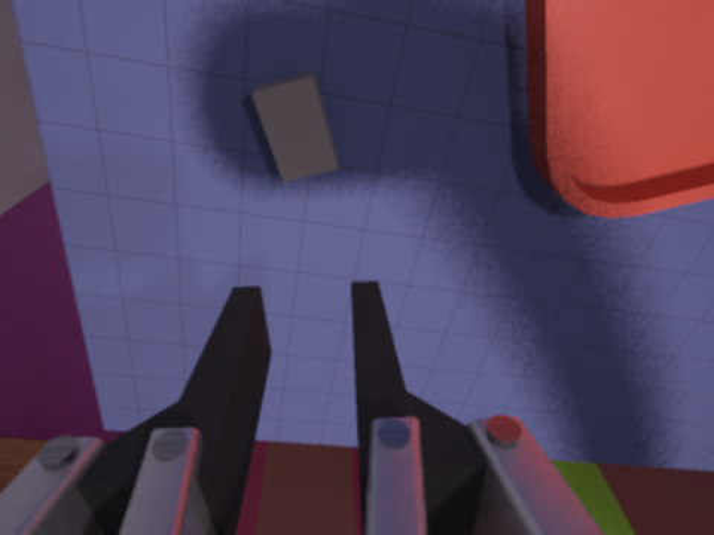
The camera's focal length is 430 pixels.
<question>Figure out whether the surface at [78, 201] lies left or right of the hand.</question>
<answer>Left.</answer>
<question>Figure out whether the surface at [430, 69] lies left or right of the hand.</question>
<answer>Right.</answer>
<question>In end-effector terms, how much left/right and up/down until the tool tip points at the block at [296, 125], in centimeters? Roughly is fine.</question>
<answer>Left 1 cm; up 3 cm.</answer>
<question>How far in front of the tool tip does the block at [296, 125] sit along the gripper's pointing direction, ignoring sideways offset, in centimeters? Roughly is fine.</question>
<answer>Roughly 8 cm.</answer>
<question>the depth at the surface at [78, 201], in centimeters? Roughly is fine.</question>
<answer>Roughly 18 cm.</answer>
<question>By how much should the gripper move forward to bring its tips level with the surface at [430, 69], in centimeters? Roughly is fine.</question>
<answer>Roughly 9 cm.</answer>
